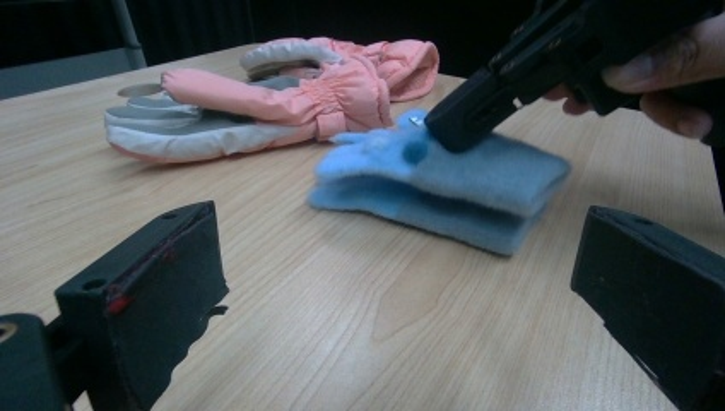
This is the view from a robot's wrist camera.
* **relative depth the point at [587, 151] wrt the point at [286, 211] (cm):** 7.2
* **more distant: the point at [247, 156] or the point at [221, 23]:** point at [221, 23]
* **the point at [517, 286] distance from viewpoint (cm):** 17.5
